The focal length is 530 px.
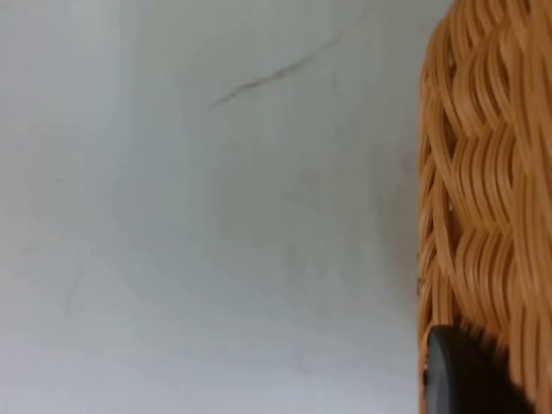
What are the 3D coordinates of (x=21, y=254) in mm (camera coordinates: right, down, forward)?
(-97, 14, 200)

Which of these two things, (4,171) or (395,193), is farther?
(395,193)

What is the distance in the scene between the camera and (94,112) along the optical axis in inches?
8.23

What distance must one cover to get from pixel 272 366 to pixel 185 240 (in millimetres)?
67

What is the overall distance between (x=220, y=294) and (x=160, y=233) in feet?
0.117

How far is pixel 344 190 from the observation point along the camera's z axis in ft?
0.758

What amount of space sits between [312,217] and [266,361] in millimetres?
65

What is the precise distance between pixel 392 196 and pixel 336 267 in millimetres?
40

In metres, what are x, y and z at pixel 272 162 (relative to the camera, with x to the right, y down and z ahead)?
(-0.003, -0.023, 0.224)

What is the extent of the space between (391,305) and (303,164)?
0.248 ft

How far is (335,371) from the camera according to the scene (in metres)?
0.234

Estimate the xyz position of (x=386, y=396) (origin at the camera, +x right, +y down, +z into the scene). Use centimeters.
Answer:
(4.8, 8.1, 24.0)

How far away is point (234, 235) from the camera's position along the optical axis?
0.732 ft

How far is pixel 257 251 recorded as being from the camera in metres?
0.224

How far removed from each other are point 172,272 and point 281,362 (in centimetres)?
6.1

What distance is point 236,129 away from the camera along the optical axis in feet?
0.729

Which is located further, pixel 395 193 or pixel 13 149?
pixel 395 193

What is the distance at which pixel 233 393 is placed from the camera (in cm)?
22.5

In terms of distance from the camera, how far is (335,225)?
0.757 feet

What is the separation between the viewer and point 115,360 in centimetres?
21.0
